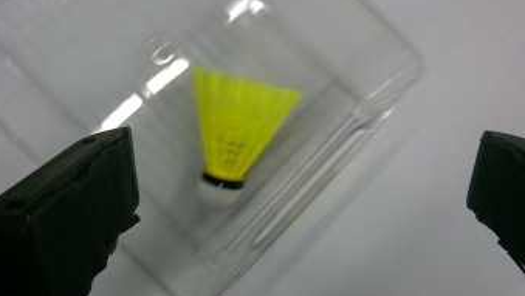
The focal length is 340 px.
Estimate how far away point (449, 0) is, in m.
0.250
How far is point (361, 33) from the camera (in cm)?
24.1
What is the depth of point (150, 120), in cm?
22.1
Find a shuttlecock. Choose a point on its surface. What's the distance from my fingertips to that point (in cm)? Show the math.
Where the fingertips would meet: at (301, 134), depth ≈ 11.2 cm
Shuttlecock: at (245, 106), depth ≈ 21.3 cm
Forward = object depth − fingertip depth = 21.3 − 11.2 = 10.1 cm
Right of the fingertips ≈ -2.6 cm
Down from the fingertips ≈ -1.6 cm
Total distance = √(forward² + right² + down²) = √(10.1² + (-2.6)² + (-1.6)²) = 10.6 cm
